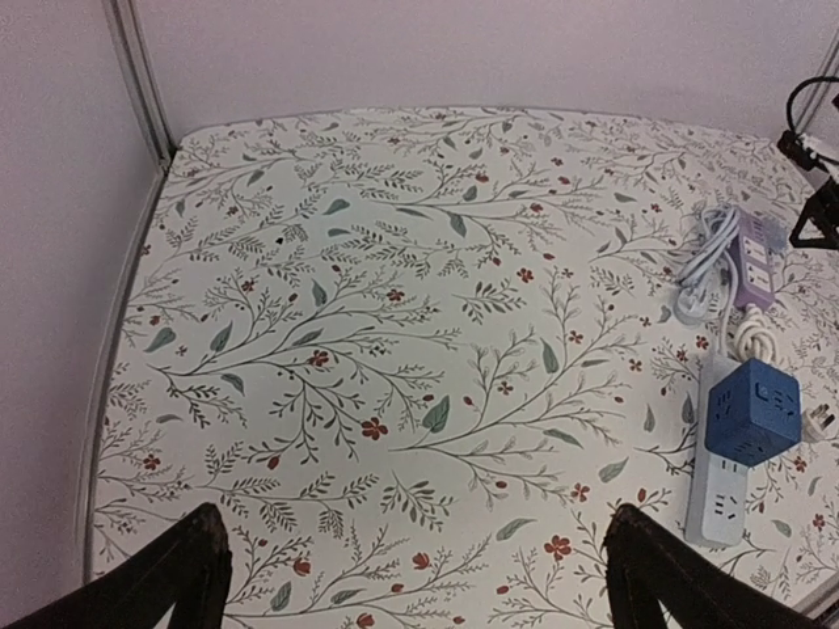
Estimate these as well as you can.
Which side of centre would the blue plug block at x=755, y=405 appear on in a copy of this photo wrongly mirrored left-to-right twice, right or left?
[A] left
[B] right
[B]

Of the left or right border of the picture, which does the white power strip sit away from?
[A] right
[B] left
[B]

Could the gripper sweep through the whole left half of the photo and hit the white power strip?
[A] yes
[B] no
[B]

